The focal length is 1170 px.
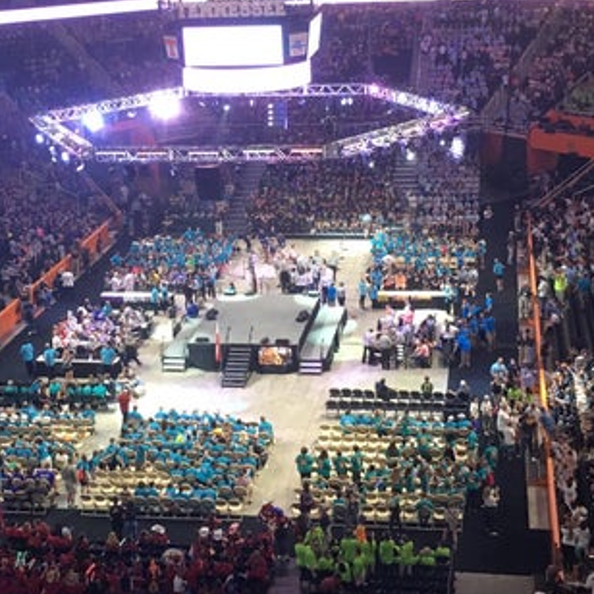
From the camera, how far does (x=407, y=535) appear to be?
2045 centimetres

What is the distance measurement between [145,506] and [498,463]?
683 cm

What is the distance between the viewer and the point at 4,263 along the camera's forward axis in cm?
3399

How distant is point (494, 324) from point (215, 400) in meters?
7.50

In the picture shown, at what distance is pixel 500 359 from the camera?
2814 cm

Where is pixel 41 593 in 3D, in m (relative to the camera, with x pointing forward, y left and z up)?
(17.02, 3.68, -4.26)

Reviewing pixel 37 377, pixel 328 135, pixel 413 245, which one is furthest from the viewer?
pixel 328 135

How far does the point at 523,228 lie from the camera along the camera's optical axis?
1424 inches

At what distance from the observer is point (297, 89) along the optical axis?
39.1 metres

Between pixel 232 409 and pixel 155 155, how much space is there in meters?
12.9

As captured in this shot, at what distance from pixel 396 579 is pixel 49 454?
8.23 m

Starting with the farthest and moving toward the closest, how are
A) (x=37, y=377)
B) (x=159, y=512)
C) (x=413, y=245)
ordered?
(x=413, y=245), (x=37, y=377), (x=159, y=512)

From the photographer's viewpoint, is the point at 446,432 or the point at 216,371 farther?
the point at 216,371

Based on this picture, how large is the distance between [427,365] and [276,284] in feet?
22.9

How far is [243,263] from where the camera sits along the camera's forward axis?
36.6 metres

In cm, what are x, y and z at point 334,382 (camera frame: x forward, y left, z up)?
(2828, -90, -205)

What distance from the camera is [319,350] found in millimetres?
29193

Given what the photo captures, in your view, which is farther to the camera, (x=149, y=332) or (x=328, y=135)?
(x=328, y=135)

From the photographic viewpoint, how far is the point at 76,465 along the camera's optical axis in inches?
919

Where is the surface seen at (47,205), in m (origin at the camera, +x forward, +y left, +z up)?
(38.63, 8.28, 3.04)

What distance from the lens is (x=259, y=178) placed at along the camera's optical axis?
4287cm

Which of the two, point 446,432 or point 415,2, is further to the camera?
point 415,2

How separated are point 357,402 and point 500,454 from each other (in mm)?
4021
